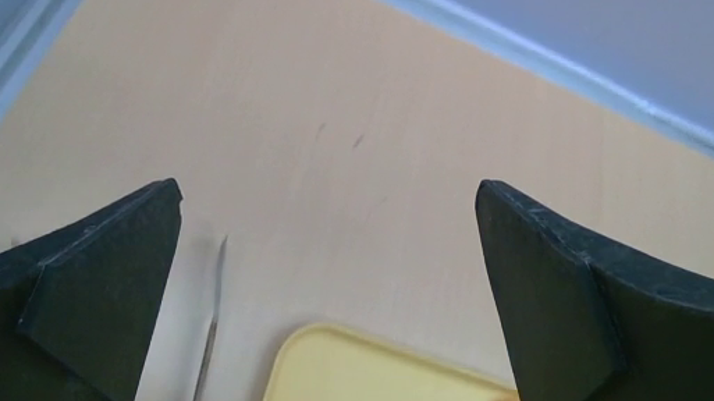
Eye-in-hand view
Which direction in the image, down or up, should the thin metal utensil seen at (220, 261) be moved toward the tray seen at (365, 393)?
Down.
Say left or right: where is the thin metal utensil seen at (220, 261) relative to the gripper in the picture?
Left.
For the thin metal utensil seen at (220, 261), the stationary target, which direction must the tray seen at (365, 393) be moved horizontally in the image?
Left.
